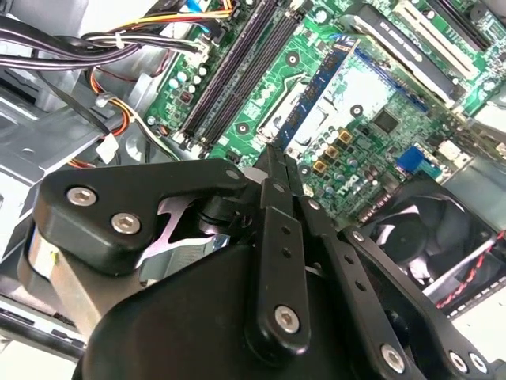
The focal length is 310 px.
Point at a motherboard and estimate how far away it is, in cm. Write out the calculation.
Position in the image: (368, 90)
Edge pixels: (147, 113), (475, 113)
Size in the image = 475 − 147 = 328 px
Real size ≈ 30.3 cm
Distance = focal length × real size / size in the image = 310 × 30.3 / 328 = 28.6 cm
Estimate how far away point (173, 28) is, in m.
0.264
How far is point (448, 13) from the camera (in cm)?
24.5
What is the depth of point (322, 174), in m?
0.316
